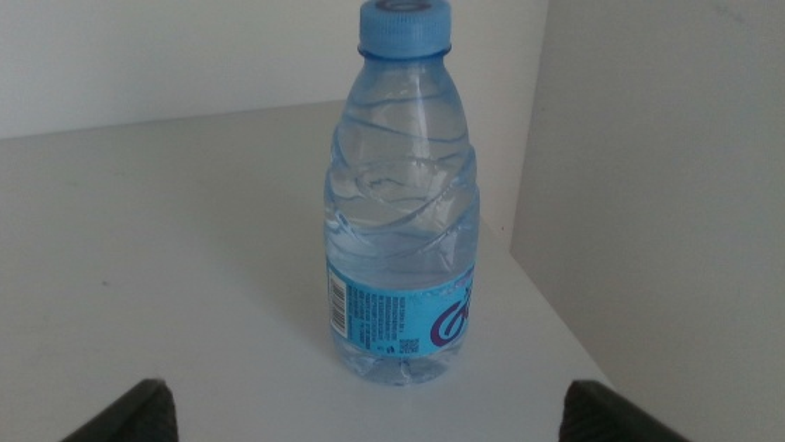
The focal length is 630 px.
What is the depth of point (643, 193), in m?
0.483
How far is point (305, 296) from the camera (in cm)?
35.4
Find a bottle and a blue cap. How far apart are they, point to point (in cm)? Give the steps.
Bottle: at (401, 190), depth ≈ 23.6 cm
Blue cap: at (405, 26), depth ≈ 20.9 cm
Offset across the image ≈ 5.1 cm
Depth offset = 23.6 - 20.9 = 2.7 cm
Distance = √(offset across the image² + depth offset²) = √(5.1² + 2.7²) = 5.8 cm
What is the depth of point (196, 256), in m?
0.385
